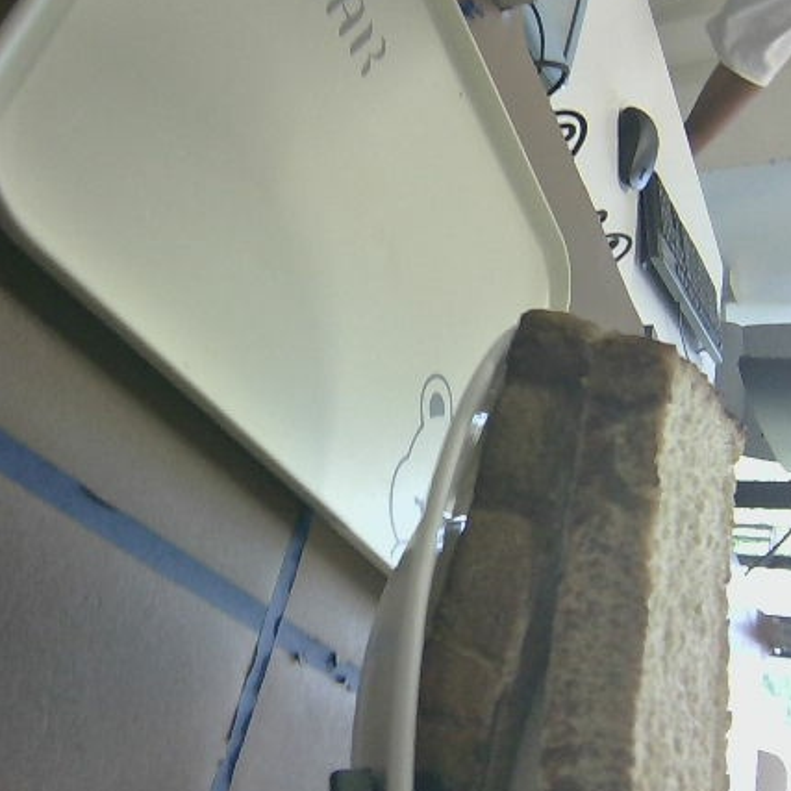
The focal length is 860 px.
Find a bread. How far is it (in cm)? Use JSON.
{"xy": [577, 645], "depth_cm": 14.3}
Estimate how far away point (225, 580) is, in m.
0.291
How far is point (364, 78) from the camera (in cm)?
38.2
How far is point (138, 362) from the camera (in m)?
0.262
